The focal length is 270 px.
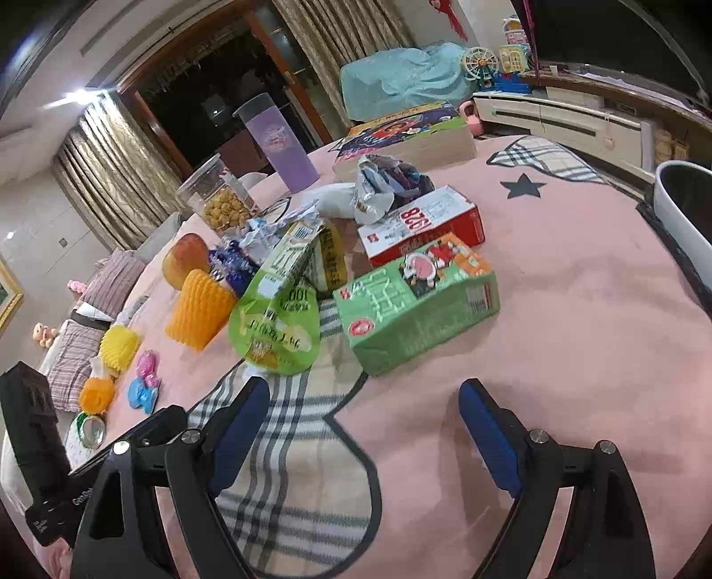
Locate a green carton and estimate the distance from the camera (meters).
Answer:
(418,303), 0.133 meters

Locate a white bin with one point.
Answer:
(685, 209)

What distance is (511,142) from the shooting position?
0.900ft

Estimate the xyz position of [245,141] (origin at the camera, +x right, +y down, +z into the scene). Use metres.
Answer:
(-1.568, -2.214, 2.970)

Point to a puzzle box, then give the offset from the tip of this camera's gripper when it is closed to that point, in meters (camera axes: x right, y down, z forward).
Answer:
(405, 134), offset (0.054, -0.252, 0.164)

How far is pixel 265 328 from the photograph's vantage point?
17.8 centimetres

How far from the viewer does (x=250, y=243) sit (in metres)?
0.23

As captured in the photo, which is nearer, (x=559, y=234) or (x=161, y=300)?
(x=559, y=234)

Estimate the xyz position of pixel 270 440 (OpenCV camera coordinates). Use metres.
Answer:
(-0.058, 0.085, 0.152)

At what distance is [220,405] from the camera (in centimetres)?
19.2

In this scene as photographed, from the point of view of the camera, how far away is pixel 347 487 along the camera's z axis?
0.12 metres

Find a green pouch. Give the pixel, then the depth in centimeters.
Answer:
(276, 330), 17.9 centimeters

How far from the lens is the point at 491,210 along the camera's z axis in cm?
20.1

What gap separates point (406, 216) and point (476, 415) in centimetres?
15.4

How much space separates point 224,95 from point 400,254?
3673 mm

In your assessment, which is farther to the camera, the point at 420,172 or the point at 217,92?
the point at 217,92

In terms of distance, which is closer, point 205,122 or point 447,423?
point 447,423

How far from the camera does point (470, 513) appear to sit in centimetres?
8.5

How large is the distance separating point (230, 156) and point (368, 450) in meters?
4.00

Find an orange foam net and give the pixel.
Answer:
[200, 310]

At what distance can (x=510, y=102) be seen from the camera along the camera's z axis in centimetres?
105.8

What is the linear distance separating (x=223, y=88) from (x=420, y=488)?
3801mm
